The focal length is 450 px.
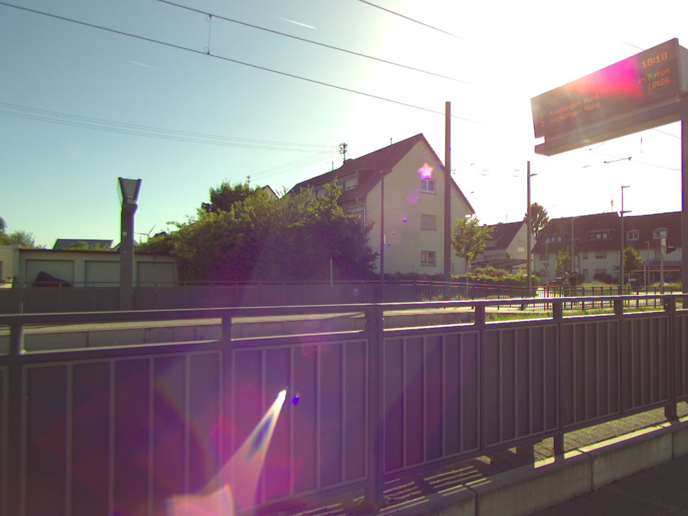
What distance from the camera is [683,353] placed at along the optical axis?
12.0ft

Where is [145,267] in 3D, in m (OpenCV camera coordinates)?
(-12.66, 0.57, 29.49)

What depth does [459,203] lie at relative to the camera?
1464 inches

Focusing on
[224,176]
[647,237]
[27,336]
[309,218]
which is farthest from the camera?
[647,237]

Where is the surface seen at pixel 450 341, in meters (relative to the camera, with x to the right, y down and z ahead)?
(2.12, 1.58, 8.74)

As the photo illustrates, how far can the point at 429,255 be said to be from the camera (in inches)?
1397

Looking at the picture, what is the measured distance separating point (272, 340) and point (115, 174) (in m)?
5.19

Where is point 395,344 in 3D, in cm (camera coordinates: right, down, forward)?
(95, 154, 825)

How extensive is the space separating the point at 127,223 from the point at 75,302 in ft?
7.32

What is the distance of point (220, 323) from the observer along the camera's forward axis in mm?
10276

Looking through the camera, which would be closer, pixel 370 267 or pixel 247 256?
pixel 247 256

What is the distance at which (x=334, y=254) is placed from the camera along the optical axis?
25.3m

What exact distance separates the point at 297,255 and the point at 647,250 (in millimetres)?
59478

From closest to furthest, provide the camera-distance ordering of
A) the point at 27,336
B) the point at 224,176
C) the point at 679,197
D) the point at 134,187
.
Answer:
the point at 679,197, the point at 27,336, the point at 134,187, the point at 224,176

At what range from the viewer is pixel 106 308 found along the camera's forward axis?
11.8m

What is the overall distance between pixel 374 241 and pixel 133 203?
2297 cm

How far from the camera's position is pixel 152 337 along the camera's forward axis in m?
9.65

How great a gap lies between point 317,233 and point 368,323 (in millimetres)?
10141

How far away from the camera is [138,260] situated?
29.3 meters

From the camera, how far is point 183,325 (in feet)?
32.7

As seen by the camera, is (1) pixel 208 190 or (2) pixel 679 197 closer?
(2) pixel 679 197

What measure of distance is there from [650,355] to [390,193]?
1195 inches

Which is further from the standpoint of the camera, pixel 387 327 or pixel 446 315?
pixel 446 315
